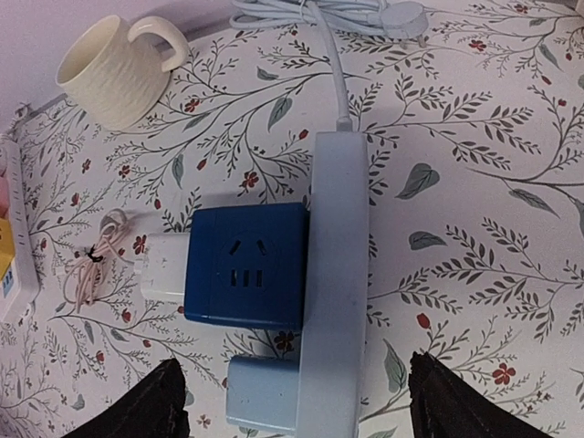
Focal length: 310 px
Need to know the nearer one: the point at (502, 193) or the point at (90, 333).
the point at (502, 193)
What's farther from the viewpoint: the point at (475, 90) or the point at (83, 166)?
the point at (83, 166)
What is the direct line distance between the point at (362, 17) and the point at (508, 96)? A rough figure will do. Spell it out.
fourteen centimetres
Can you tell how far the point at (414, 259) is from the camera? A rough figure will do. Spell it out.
eighteen centimetres
